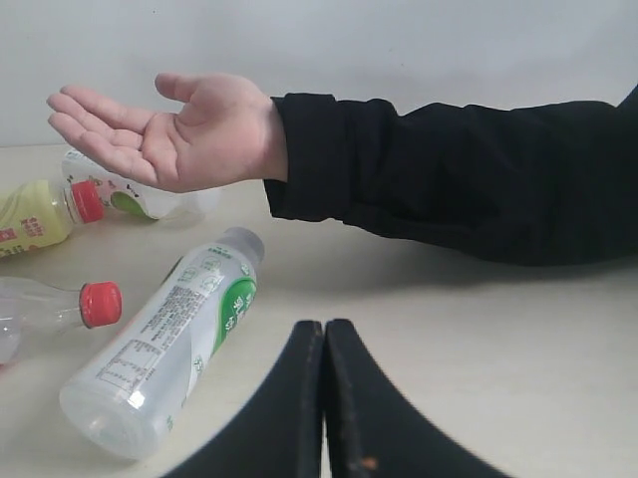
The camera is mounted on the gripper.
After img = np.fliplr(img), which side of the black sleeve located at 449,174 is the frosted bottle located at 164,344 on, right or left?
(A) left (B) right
(B)
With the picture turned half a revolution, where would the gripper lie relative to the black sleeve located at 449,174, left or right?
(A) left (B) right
(B)
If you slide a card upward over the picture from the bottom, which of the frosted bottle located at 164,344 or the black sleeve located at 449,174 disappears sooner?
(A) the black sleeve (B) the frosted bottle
(B)
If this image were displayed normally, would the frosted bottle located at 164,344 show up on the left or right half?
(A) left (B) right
(A)
